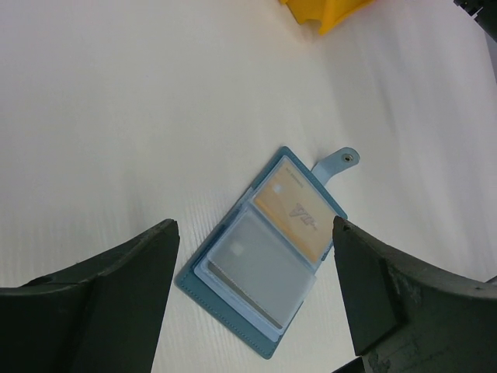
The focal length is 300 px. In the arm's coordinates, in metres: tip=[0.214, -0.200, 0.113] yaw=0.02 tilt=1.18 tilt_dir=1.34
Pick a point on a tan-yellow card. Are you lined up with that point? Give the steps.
Tan-yellow card: pixel (289, 200)
Going straight down, the gripper lands at: (188, 237)
Error right in the image ≈ 0.091 m
Error up in the image ≈ 0.037 m
Image right, in the arm's axes = (cos(yaw), sin(yaw)) = (cos(0.02), sin(0.02)) = (1.000, 0.020)
Image up, in the arm's axes = (-sin(yaw), cos(yaw)) = (-0.020, 1.000)
Move = error right × image right + error up × image up = 0.091 × (1.000, 0.020) + 0.037 × (-0.020, 1.000) = (0.090, 0.039) m
New position = tip + move = (0.214, -0.200) + (0.090, 0.039) = (0.304, -0.161) m
Length of the move = √(0.090² + 0.039²) = 0.098 m
Lined up (within 0.02 m)? 0.098 ≥ 0.02, so no
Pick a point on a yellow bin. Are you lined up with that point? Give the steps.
Yellow bin: pixel (330, 12)
Going straight down, the gripper lands at: (188, 237)
Error right in the image ≈ 0.115 m
Error up in the image ≈ 0.223 m
Image right, in the arm's axes = (cos(yaw), sin(yaw)) = (cos(0.02), sin(0.02)) = (1.000, 0.020)
Image up, in the arm's axes = (-sin(yaw), cos(yaw)) = (-0.020, 1.000)
Move = error right × image right + error up × image up = 0.115 × (1.000, 0.020) + 0.223 × (-0.020, 1.000) = (0.111, 0.225) m
New position = tip + move = (0.214, -0.200) + (0.111, 0.225) = (0.325, 0.025) m
Length of the move = √(0.111² + 0.225²) = 0.251 m
Lined up (within 0.02 m)? 0.251 ≥ 0.02, so no
